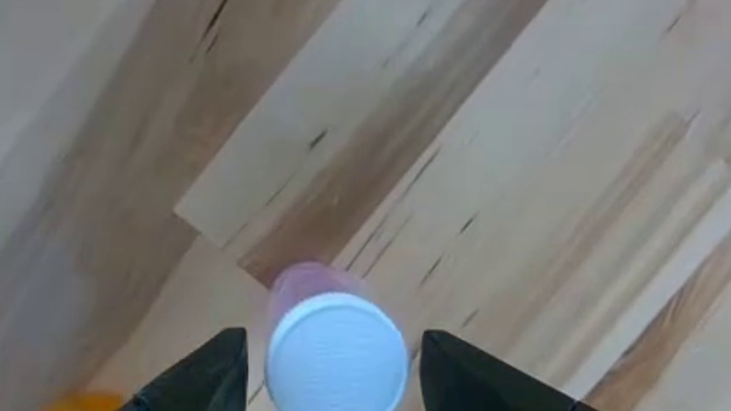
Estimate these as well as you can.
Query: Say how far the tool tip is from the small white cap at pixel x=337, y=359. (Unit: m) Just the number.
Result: 0.012
